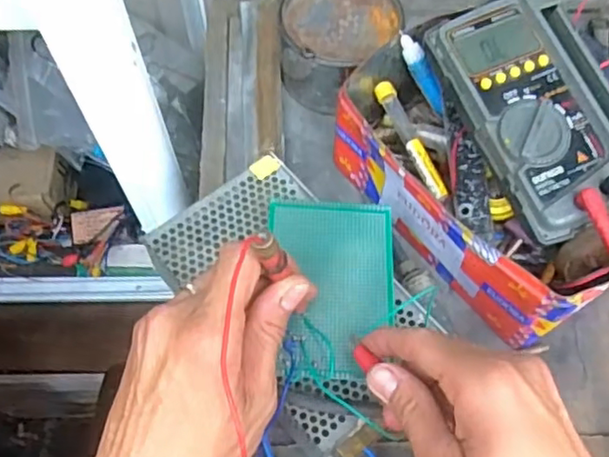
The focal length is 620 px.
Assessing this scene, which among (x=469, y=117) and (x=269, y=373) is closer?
(x=269, y=373)

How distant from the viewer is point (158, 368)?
28.4 centimetres

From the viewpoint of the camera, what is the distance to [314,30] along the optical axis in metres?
0.522

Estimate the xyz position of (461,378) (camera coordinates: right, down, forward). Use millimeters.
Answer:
(71, 68, 274)

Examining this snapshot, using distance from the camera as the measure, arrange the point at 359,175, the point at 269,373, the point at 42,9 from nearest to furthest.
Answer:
1. the point at 269,373
2. the point at 42,9
3. the point at 359,175

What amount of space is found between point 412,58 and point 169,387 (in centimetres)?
31.9

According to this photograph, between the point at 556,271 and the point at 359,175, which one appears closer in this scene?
the point at 556,271

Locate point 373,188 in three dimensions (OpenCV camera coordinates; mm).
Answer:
(54, -31, 490)

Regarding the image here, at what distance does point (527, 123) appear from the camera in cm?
40.5

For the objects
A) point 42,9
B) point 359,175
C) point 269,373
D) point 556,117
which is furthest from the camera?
point 359,175

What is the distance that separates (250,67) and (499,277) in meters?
0.304

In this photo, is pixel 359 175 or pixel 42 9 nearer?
pixel 42 9

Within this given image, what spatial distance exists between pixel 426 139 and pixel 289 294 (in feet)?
0.758

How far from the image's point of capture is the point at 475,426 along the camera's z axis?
10.40 inches

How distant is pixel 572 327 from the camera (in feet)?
1.467

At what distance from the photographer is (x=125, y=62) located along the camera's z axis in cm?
40.1

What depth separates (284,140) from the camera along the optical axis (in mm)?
520

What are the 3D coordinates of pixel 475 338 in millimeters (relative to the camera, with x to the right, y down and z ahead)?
(123, 79, 436)

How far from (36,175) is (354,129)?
0.485 m

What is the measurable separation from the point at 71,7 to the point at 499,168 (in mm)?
278

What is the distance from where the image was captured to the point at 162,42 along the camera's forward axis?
2.359ft

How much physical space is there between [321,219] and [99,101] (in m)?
0.166

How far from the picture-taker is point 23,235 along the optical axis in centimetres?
76.0
